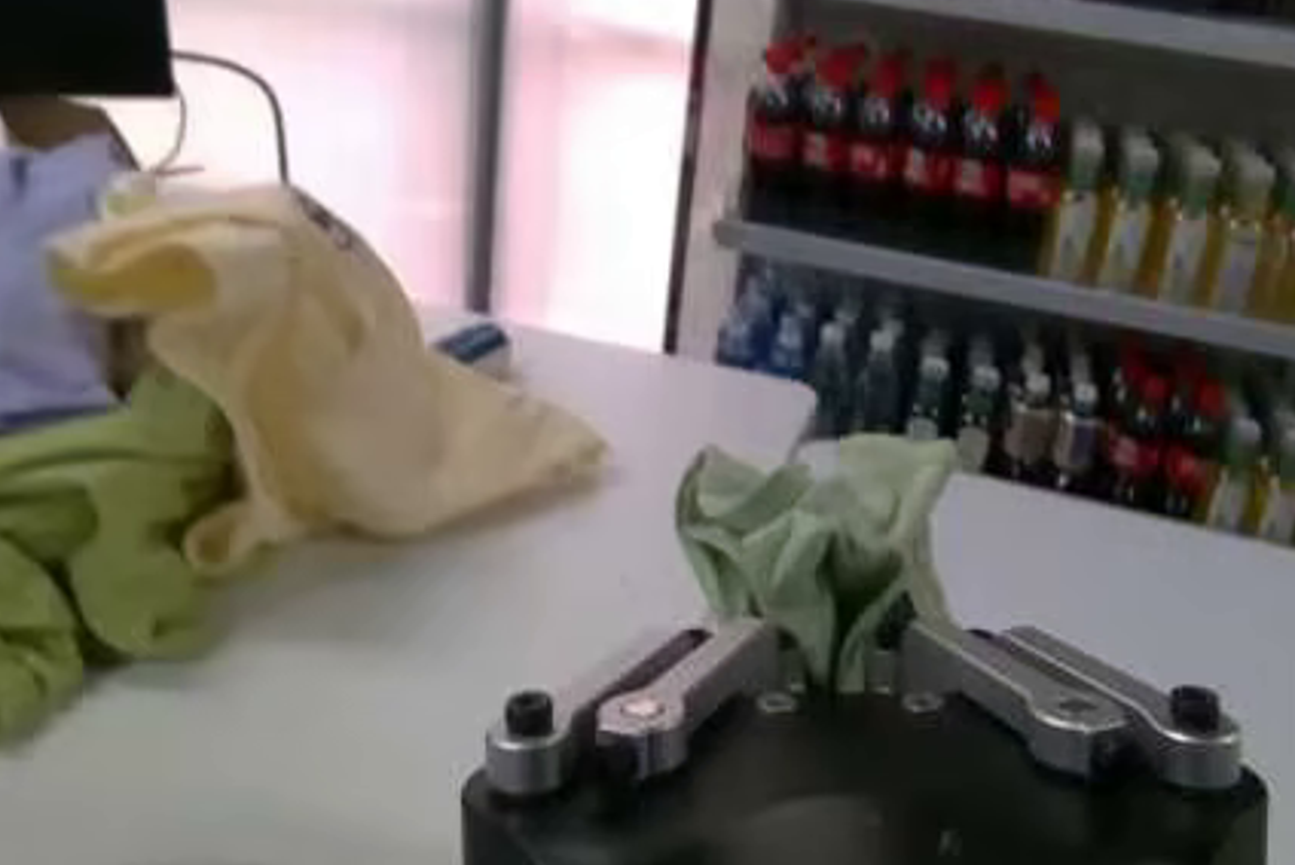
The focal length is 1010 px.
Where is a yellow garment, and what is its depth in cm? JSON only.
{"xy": [306, 380], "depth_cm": 45.7}
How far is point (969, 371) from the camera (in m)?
1.48
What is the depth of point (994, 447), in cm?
147.5
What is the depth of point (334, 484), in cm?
45.9
